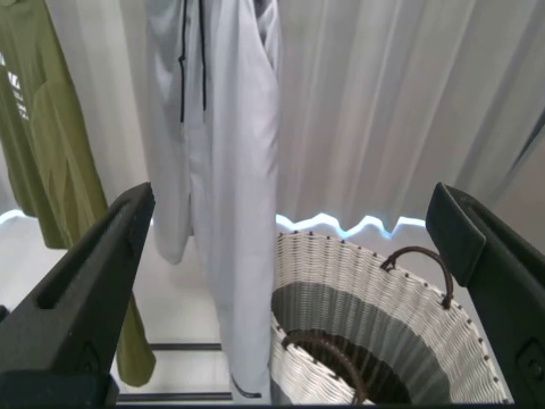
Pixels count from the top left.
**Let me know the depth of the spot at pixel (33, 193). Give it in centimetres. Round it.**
63 centimetres

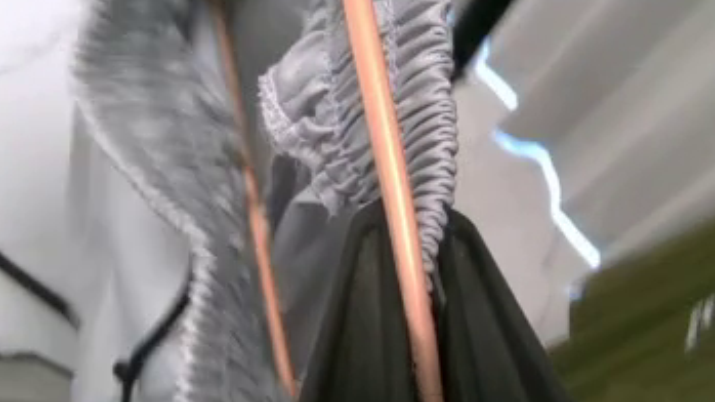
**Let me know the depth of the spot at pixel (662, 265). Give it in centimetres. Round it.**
56 centimetres

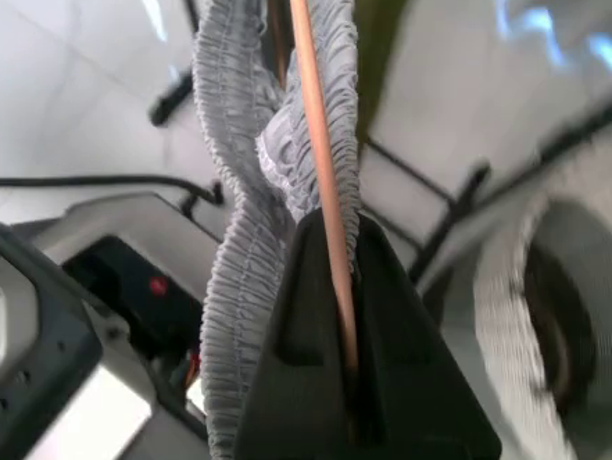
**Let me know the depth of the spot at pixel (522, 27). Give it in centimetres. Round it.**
122 centimetres

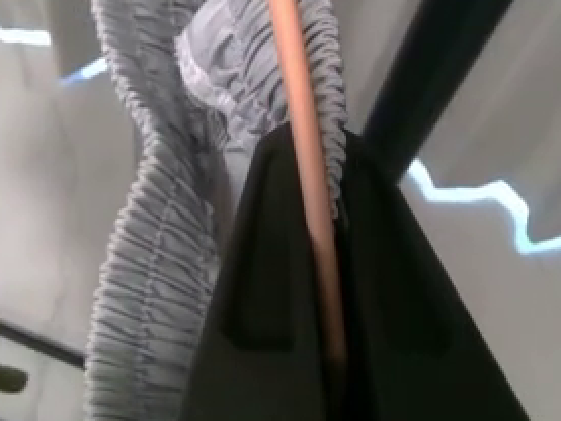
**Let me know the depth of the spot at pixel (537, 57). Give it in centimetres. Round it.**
98 centimetres

